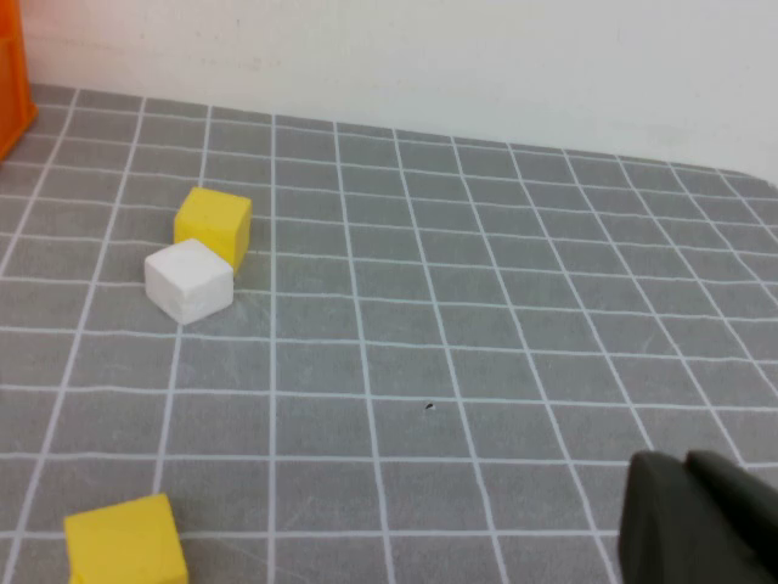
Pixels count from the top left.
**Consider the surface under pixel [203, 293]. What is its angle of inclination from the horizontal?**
90 degrees

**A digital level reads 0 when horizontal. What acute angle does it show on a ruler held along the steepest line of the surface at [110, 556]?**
1 degree

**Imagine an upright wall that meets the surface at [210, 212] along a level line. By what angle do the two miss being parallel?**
84 degrees

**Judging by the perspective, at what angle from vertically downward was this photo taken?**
52 degrees

